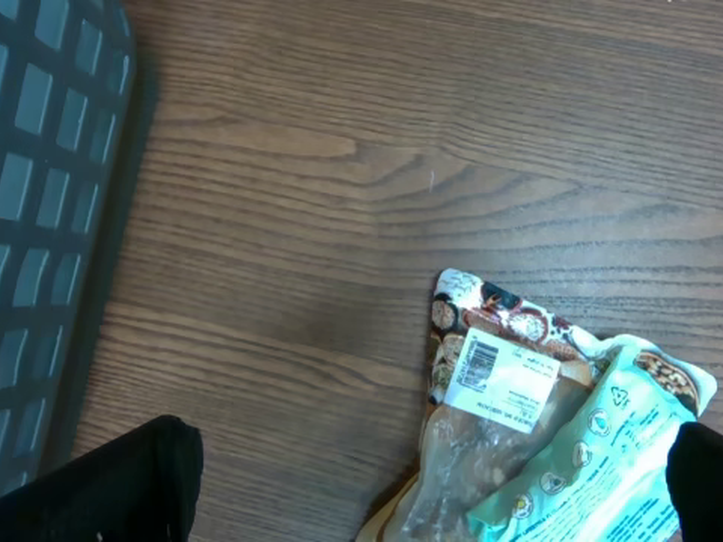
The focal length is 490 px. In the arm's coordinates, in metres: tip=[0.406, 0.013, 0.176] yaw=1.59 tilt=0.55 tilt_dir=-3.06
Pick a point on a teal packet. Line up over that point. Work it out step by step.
Teal packet: at (588, 494)
Going straight down, the gripper lands at: (438, 368)
Gap right in the picture ≈ 0.069 m
Gap up in the picture ≈ -0.054 m
Picture right, in the arm's axes = (cos(yaw), sin(yaw)) = (cos(1.59), sin(1.59)) = (-0.019, 1.000)
Picture up, in the arm's axes = (-sin(yaw), cos(yaw)) = (-1.000, -0.019)
Move = gap right * picture right + gap up * picture up = 0.069 * (-0.019, 1.000) + (-0.054) * (-1.000, -0.019) = (0.053, 0.070) m
Target = tip + move = (0.406, 0.013) + (0.053, 0.070) = (0.459, 0.083) m
Length of the move = sqrt(0.053^2 + 0.070^2) = 0.088 m
Lined up to begin with (within 0.02 m)? 0.088 >= 0.02, so no
